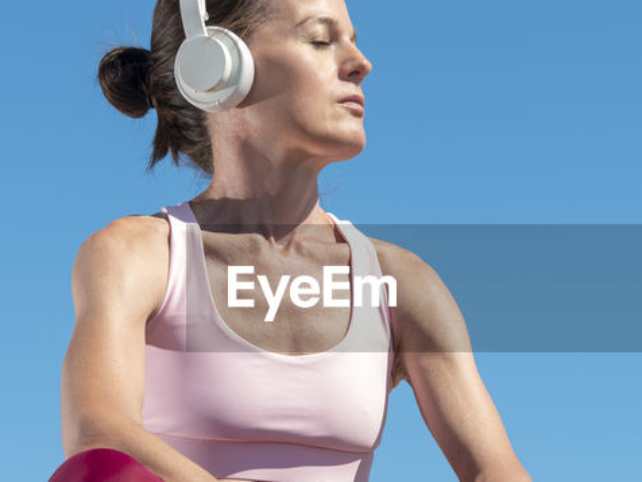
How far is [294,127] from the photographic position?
4595 mm

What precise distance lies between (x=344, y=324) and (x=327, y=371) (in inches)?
6.9

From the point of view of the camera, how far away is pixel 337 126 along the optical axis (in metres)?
4.60

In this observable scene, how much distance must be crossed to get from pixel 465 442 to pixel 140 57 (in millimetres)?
1260

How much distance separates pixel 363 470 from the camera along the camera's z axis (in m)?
4.58

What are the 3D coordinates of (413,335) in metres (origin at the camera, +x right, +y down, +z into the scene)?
(0.23, 0.23, 4.76)

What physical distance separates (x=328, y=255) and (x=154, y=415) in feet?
2.00

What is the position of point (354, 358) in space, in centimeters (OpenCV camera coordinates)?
(8, 27, 457)

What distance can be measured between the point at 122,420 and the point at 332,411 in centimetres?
54

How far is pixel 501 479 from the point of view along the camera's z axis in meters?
4.52

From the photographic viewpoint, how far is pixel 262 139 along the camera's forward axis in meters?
4.64

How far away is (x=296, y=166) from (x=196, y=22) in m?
0.41

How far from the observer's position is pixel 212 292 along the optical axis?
453 centimetres

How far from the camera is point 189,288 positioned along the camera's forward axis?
14.9 feet

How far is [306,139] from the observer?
4600 mm

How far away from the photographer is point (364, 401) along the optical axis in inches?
179

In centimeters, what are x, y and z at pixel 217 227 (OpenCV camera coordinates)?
(-25, -3, 469)

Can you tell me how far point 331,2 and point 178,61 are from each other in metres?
0.39
